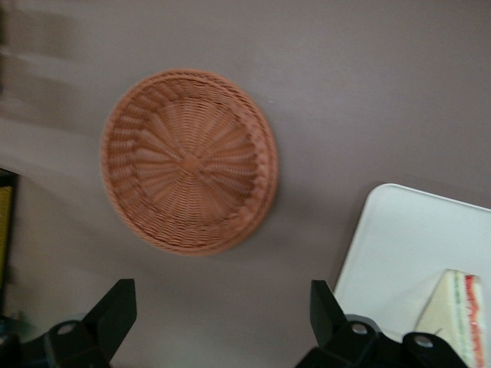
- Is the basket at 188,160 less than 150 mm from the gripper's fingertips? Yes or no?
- no
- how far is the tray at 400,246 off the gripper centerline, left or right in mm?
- 263 mm right
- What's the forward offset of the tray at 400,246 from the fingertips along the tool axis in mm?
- 307 mm
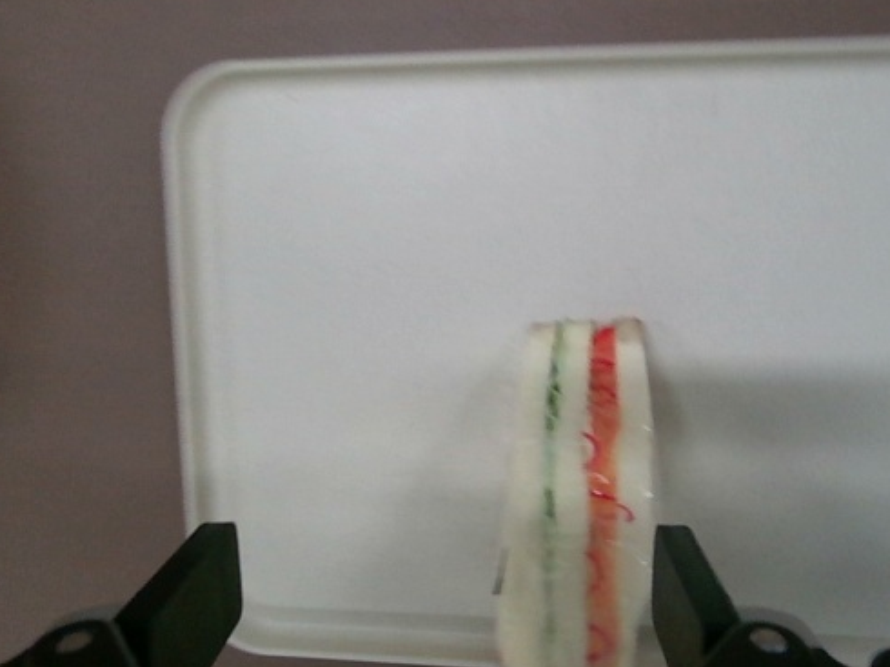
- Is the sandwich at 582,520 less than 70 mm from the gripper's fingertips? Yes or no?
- no
